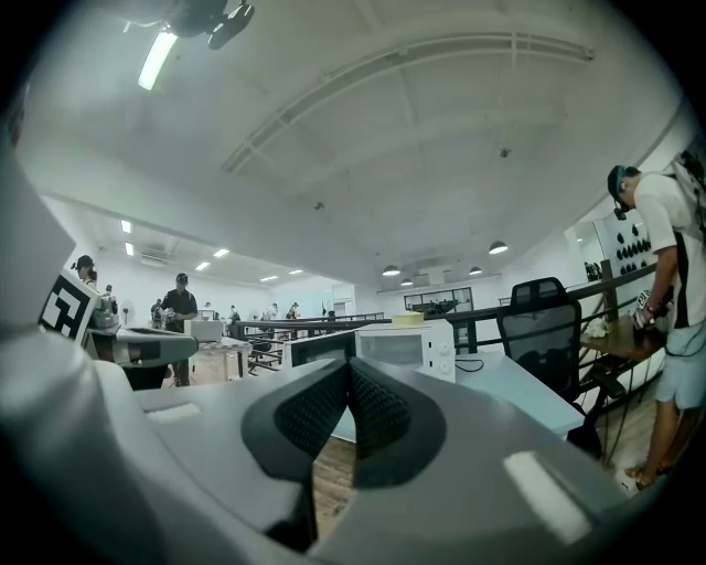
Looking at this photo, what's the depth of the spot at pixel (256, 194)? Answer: approx. 2.863 meters
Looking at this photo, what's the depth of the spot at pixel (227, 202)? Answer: approx. 2.477 meters
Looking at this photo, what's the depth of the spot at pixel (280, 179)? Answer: approx. 2.882 meters
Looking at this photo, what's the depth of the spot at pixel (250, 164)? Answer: approx. 2.436 meters
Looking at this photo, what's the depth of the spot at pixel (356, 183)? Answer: approx. 3.141 meters
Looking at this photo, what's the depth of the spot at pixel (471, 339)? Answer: approx. 1.075 meters
